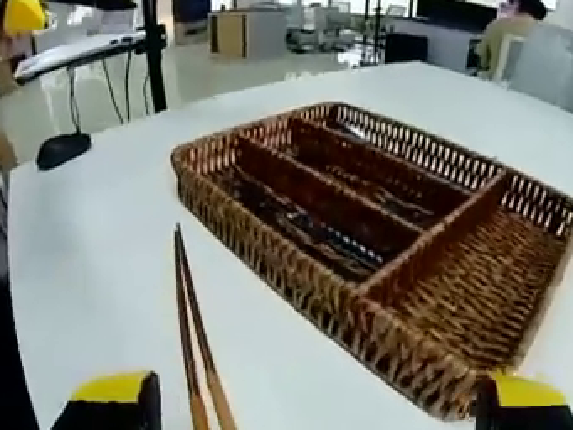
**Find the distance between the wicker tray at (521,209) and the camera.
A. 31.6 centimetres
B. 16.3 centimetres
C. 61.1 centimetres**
A

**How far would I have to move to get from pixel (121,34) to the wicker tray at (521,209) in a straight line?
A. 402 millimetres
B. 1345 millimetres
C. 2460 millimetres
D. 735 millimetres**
D

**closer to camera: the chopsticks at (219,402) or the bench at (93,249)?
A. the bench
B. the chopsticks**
B

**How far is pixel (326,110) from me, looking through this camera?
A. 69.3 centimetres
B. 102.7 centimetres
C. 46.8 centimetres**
C

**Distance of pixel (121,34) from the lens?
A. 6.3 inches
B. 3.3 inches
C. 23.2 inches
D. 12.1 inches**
C

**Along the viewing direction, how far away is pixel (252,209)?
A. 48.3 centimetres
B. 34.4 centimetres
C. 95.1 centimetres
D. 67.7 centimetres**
B

